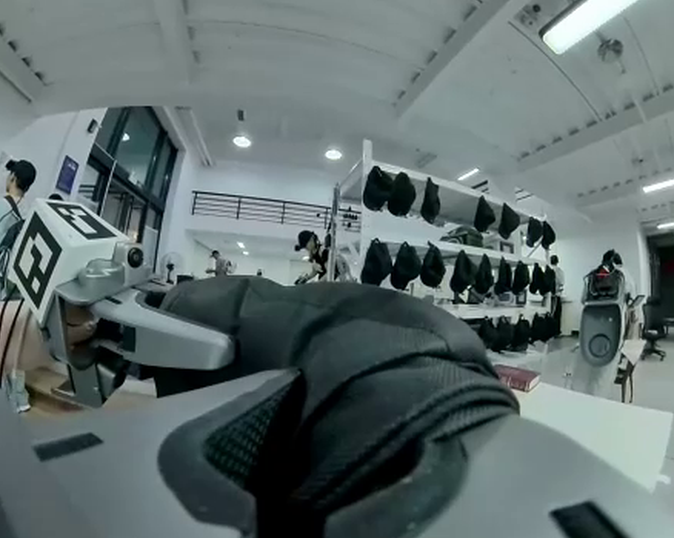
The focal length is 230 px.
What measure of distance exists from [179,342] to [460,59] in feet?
6.802

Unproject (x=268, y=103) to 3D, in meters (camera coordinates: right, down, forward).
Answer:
(-0.629, -1.549, 1.821)

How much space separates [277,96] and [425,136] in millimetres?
1650

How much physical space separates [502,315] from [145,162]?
21.957ft

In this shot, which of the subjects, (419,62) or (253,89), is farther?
(253,89)

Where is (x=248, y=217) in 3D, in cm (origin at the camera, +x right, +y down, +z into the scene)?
(-258.6, -149.9, 639.9)

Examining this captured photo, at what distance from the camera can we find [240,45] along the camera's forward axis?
127.7 cm

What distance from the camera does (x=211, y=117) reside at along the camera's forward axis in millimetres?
4371

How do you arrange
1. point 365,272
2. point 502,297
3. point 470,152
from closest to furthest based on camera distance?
point 365,272 → point 502,297 → point 470,152

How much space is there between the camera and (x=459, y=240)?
5.879 ft

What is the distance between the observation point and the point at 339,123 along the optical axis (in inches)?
84.73

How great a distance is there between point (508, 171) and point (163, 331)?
3.645 m

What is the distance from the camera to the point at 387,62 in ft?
4.856

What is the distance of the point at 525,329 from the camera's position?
1.525m

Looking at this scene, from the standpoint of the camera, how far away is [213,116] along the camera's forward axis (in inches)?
170.07

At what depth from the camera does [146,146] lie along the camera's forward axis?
3894 millimetres

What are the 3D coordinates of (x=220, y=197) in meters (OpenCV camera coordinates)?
(-3.473, -2.128, 6.273)

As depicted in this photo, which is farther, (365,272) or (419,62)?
(419,62)

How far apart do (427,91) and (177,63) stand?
2090 millimetres

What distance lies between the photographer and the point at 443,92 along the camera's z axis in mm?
1730

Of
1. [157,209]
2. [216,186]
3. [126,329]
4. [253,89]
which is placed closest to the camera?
[126,329]

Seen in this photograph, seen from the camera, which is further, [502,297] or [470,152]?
[470,152]

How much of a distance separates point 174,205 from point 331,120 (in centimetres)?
530.4
